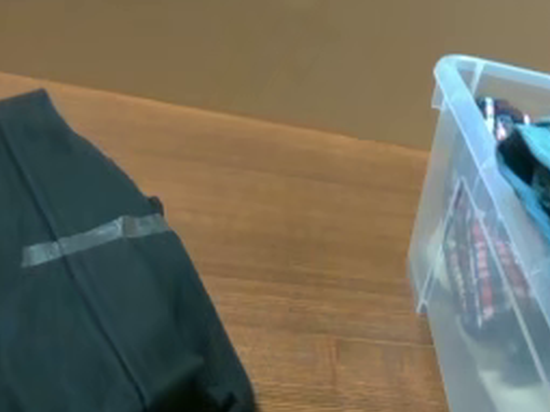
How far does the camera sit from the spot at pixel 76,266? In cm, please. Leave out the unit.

32.3

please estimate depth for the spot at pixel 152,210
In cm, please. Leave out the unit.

36.2

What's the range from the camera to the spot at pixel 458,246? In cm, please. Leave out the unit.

35.6

